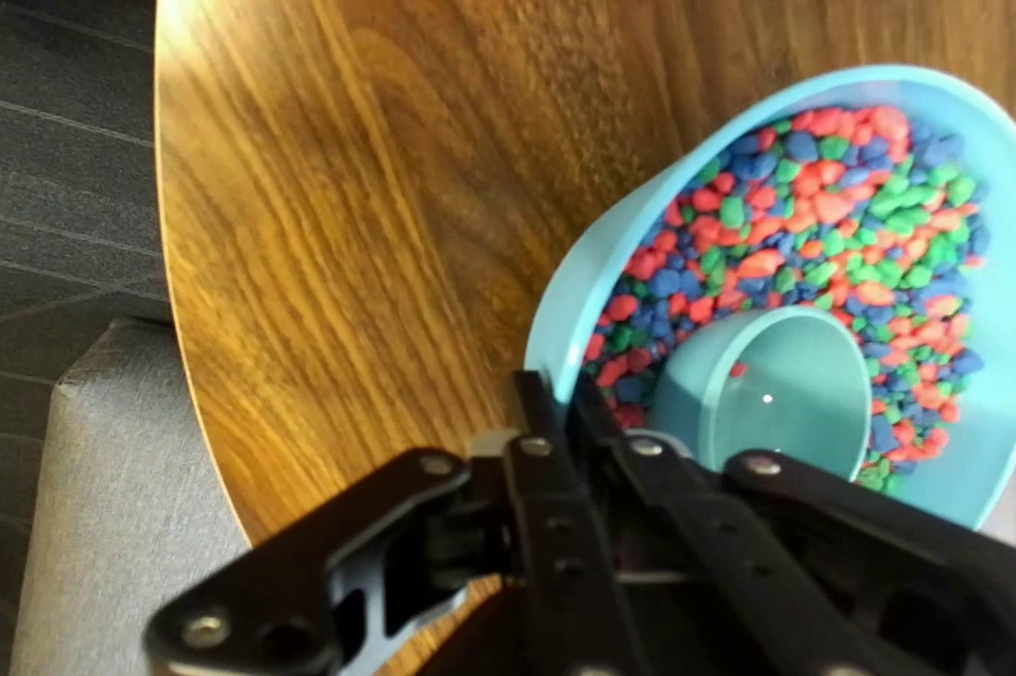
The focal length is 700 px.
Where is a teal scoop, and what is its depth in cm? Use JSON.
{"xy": [794, 391], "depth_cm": 20.3}
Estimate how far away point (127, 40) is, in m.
1.13
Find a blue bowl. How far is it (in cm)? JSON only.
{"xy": [999, 324], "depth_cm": 20.0}
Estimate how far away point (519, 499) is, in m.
0.10
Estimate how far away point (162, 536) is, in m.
1.05
